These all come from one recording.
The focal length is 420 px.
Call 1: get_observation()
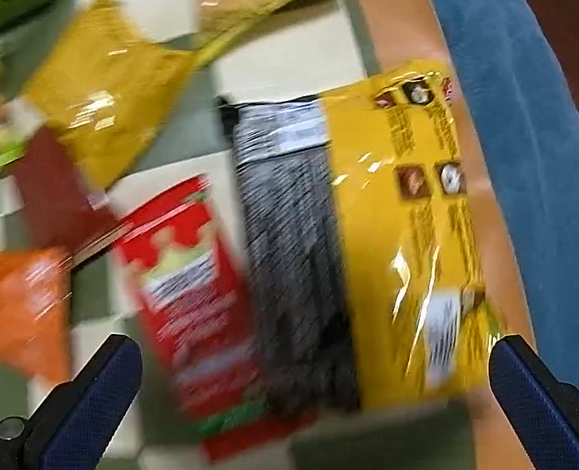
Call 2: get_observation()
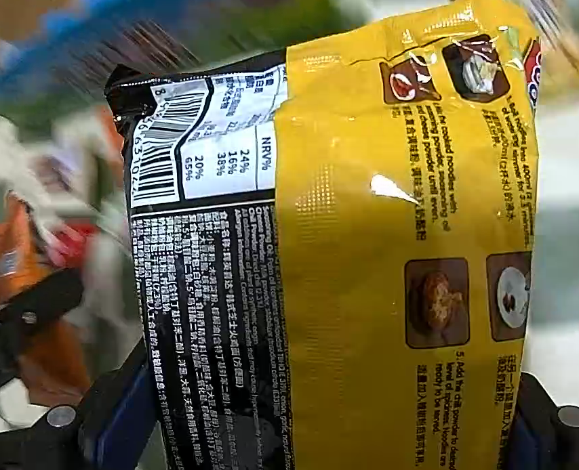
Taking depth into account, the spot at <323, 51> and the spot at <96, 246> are 30 cm apart.
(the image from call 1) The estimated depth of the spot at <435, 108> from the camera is 19 cm.
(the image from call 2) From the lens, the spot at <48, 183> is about 36 cm away.
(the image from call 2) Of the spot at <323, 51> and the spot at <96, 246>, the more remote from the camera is the spot at <96, 246>.
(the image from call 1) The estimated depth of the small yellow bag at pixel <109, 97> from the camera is 22 cm.
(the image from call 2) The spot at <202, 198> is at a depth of 8 cm.
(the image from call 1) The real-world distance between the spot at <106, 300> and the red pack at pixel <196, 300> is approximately 6 cm.
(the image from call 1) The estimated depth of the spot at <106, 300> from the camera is 22 cm.
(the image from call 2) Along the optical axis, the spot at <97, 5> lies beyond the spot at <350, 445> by 14 cm.
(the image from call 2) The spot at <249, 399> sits 8 cm from the camera.
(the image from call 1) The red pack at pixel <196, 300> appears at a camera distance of 20 cm.
